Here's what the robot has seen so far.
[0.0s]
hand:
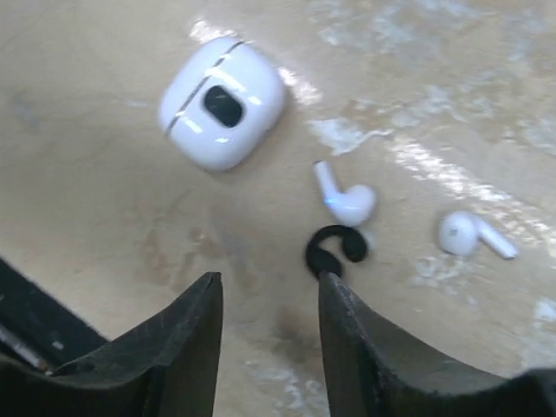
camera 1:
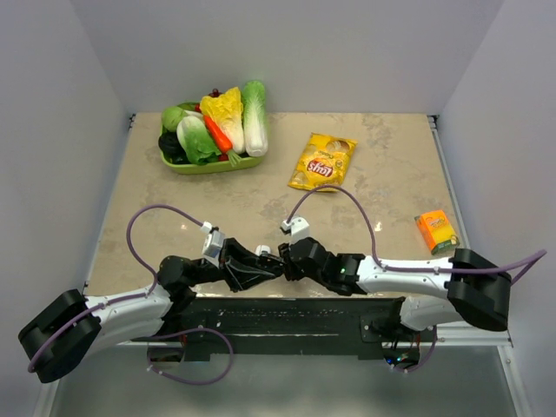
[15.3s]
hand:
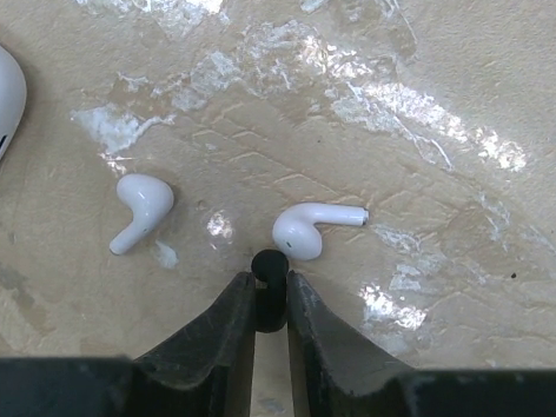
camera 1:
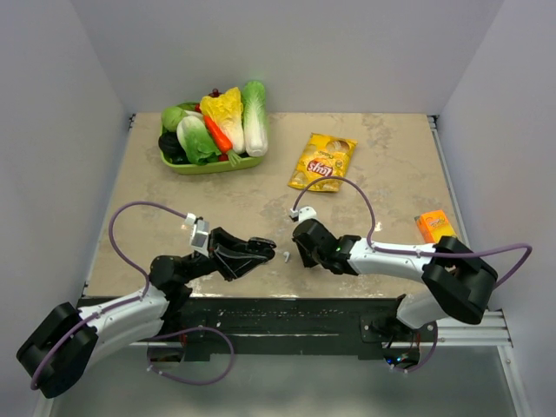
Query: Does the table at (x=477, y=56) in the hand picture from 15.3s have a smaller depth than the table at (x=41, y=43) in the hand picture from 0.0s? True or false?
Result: True
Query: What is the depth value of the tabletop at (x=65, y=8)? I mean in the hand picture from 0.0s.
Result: 233 millimetres
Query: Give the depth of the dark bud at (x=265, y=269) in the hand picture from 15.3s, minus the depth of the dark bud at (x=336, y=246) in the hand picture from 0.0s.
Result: -50 millimetres
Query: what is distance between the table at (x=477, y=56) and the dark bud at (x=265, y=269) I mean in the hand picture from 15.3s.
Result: 95 millimetres
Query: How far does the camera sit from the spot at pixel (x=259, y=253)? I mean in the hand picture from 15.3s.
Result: 157 millimetres
